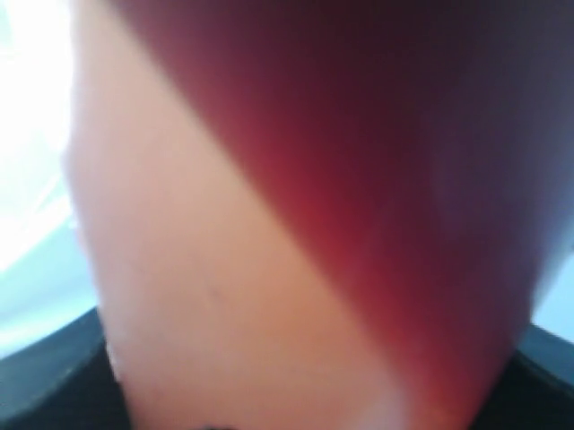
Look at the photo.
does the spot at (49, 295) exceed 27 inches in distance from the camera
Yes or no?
No.
